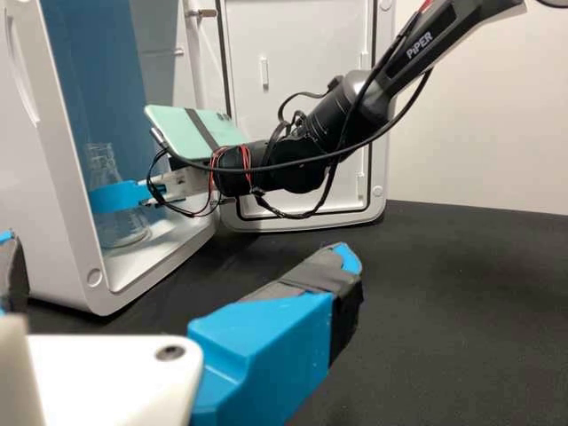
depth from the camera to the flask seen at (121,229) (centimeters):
54.9
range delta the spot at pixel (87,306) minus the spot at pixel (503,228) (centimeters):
-19.4
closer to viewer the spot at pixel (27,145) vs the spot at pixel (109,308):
spot at pixel (27,145)
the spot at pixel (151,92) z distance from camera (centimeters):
56.9
